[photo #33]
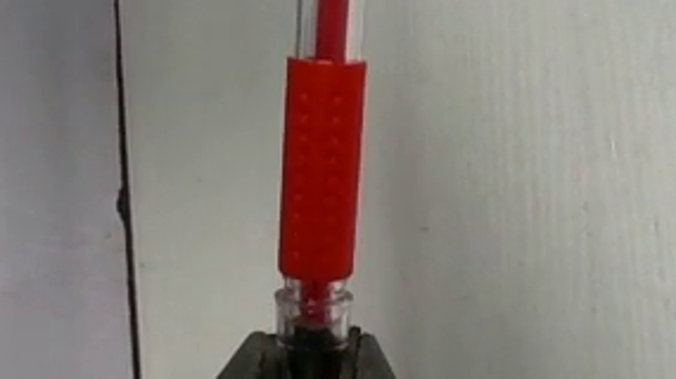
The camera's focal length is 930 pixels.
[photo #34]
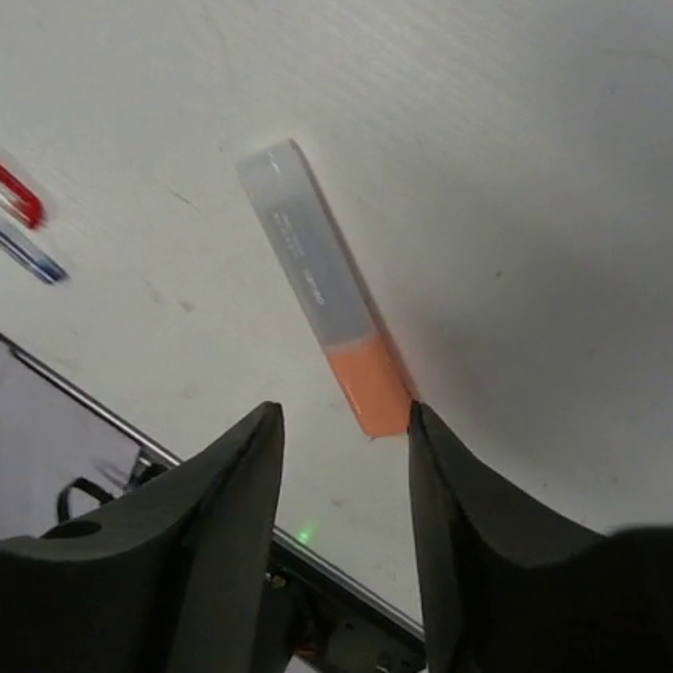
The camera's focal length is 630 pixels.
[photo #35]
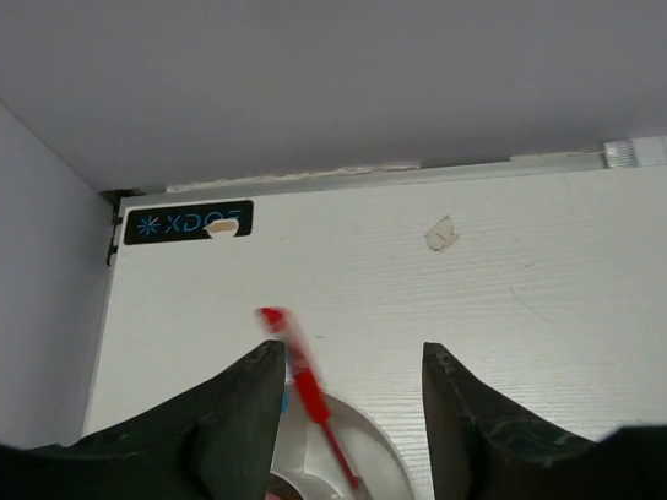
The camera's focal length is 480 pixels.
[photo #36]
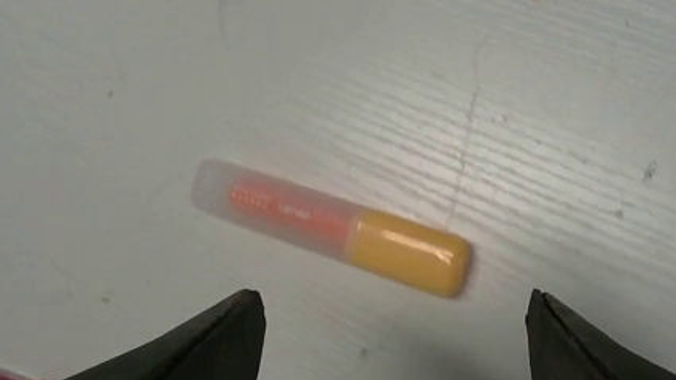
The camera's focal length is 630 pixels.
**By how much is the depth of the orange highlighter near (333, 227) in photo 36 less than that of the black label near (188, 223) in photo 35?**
16.0 centimeters

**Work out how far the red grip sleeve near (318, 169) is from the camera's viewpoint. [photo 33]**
around 12.1 centimeters

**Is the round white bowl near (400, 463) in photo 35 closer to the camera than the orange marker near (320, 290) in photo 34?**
no

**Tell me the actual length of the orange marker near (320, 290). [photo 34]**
around 11.6 centimeters

